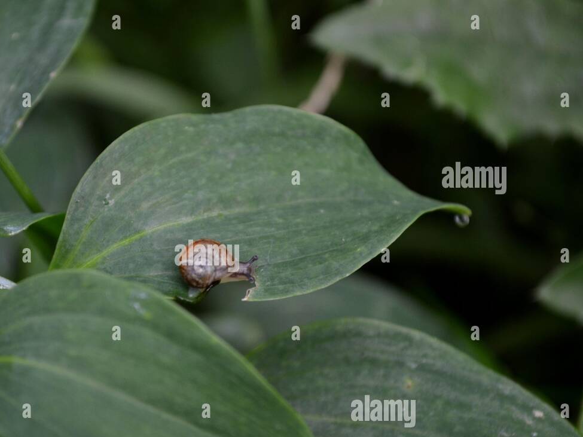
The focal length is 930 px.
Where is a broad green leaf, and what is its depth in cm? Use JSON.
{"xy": [237, 202], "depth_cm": 17.6}
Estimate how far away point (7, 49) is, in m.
0.214
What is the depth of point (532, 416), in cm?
17.2
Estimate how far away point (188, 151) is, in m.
0.178
